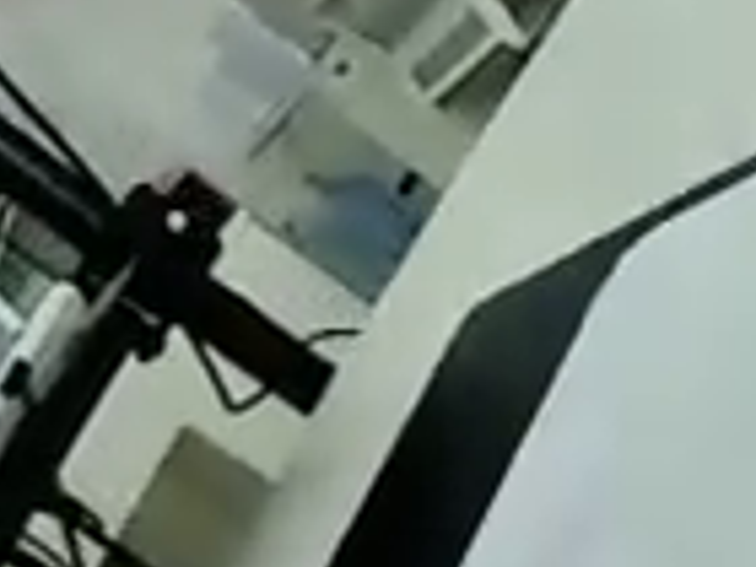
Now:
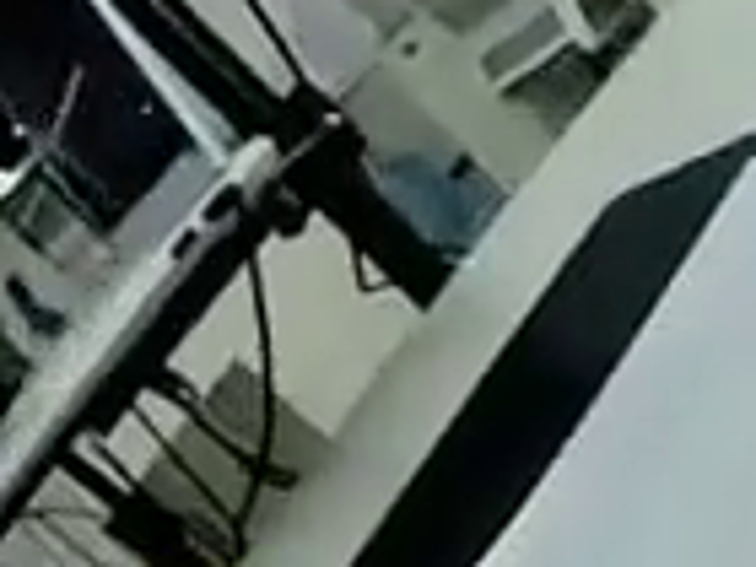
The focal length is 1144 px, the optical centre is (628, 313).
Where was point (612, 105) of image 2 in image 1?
[492, 162]
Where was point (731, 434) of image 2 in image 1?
out of view
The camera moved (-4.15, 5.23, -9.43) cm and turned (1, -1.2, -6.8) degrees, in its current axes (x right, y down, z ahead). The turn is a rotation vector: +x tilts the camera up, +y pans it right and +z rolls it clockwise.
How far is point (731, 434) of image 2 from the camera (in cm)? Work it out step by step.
Match in image 1: out of view, so can't triangulate
Estimated depth ≈ 28.5 cm
